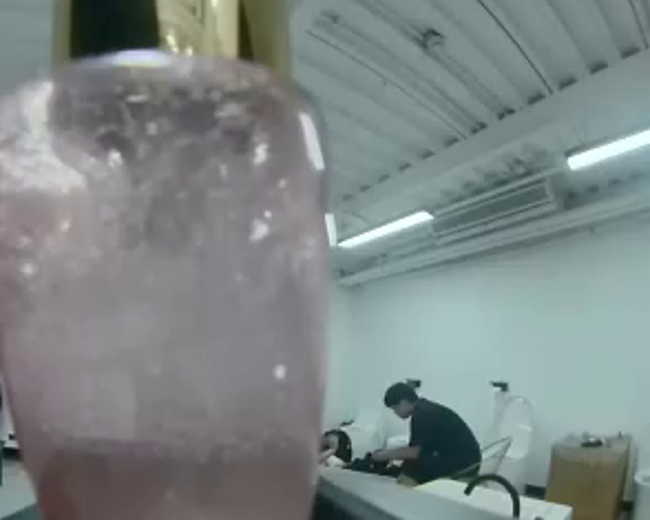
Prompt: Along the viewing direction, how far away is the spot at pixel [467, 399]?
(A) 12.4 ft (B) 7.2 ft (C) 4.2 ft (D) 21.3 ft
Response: A

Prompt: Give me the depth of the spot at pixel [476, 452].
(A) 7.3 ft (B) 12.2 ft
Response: A

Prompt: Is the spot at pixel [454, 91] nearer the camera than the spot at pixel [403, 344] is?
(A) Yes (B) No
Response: A

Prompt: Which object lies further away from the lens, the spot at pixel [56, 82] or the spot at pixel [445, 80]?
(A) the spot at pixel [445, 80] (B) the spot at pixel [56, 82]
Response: A

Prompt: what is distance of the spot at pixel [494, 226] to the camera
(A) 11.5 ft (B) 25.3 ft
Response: A

